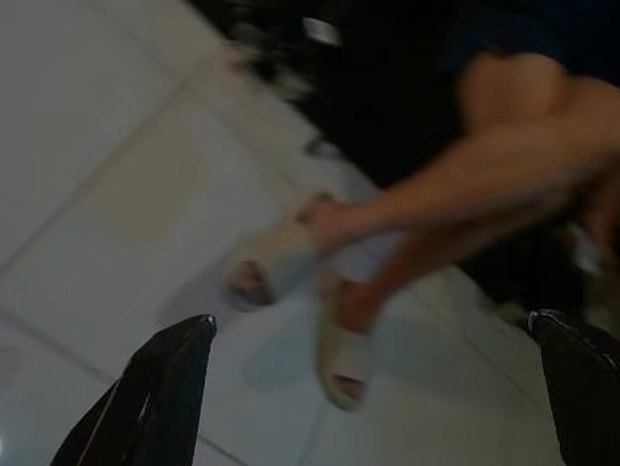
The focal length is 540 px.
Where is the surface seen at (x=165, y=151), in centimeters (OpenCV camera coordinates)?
(-25.4, -14.4, 96.9)

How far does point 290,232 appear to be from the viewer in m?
0.834

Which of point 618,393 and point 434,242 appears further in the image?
point 434,242

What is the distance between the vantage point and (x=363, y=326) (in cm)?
104.0

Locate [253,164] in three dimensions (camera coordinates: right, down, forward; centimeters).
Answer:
(-11.2, -13.6, 108.7)

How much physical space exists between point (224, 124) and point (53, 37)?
1.050 feet

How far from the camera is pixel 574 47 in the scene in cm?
96.2

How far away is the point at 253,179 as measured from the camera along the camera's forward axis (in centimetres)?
107.2

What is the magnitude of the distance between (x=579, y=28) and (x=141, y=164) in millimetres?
805

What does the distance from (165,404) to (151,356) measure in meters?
0.012

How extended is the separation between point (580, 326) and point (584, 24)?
1.031m

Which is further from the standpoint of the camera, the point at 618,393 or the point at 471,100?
the point at 471,100

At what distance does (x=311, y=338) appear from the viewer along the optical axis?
1.008m

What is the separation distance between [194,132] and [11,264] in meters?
0.401

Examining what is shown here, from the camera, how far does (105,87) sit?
953 millimetres

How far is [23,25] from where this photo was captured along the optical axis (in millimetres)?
915

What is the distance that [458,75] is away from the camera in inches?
39.12

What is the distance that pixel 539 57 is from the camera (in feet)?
3.021

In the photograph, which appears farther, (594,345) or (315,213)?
(315,213)

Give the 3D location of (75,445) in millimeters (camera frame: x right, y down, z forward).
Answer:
(-34, 31, 79)
